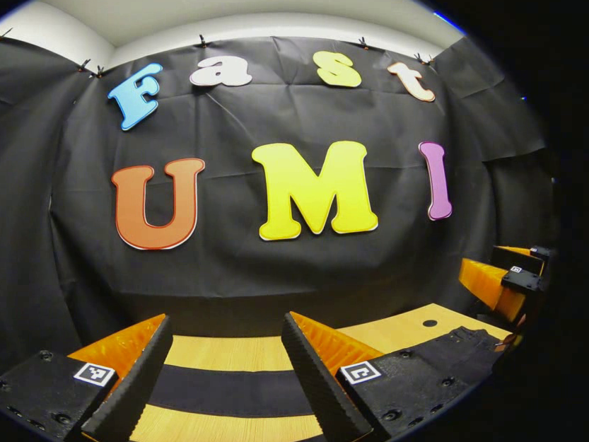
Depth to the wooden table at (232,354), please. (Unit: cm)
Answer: 46.7 cm.
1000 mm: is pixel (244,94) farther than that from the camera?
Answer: No.
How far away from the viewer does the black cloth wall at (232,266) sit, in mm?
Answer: 503 mm.
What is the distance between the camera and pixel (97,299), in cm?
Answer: 45.6 cm.
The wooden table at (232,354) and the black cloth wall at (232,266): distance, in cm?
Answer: 26.9 cm.
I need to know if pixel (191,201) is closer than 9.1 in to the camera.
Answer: No.
